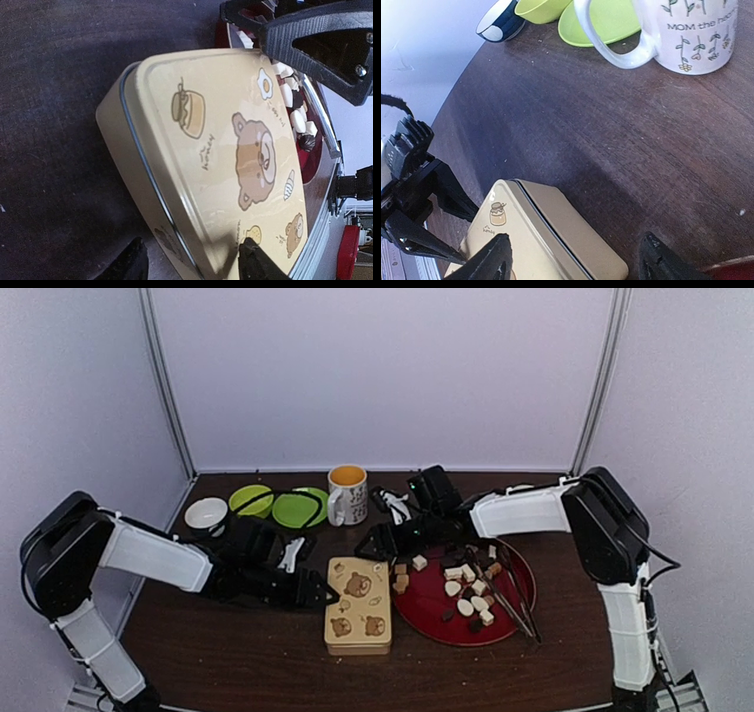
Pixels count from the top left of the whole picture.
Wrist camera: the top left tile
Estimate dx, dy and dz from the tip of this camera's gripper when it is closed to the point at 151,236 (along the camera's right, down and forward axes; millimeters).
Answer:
(-29, 8, 30)

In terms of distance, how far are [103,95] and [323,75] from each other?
132 mm

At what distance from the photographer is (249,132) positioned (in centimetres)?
10.5

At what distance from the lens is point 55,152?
93mm

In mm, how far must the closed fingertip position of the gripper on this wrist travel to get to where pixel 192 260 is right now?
7

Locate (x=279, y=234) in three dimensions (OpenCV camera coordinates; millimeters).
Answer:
(64, 64, 123)

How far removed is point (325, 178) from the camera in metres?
0.406

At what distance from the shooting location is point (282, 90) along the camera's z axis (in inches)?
9.60

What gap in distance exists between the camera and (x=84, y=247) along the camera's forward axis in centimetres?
9.4

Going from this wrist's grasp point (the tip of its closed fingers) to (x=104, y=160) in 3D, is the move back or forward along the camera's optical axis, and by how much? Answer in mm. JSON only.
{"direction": "forward", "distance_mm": 18}

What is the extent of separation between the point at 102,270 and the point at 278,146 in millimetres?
142

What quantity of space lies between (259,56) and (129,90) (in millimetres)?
98

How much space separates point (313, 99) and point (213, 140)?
0.996 ft

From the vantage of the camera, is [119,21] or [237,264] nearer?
[237,264]

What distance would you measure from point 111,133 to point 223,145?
0.183ft

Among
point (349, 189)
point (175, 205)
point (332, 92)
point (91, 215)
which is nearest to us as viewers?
point (175, 205)

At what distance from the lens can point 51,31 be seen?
0.094 meters

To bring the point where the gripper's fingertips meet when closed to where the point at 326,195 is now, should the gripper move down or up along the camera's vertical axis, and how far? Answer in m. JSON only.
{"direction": "down", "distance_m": 0.071}

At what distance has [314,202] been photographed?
0.336m

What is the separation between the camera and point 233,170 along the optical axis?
3.71 inches

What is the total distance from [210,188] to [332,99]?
0.688 metres

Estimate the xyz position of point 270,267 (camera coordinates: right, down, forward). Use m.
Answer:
(0.031, 0.047, 0.062)

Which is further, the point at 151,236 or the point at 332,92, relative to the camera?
the point at 332,92

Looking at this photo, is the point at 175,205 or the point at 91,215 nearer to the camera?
the point at 175,205

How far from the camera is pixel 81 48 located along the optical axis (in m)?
0.107

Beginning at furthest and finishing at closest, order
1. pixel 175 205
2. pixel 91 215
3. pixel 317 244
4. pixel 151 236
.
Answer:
pixel 317 244, pixel 151 236, pixel 91 215, pixel 175 205

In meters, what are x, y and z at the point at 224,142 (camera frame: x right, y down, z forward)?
(0.015, -0.002, 0.091)
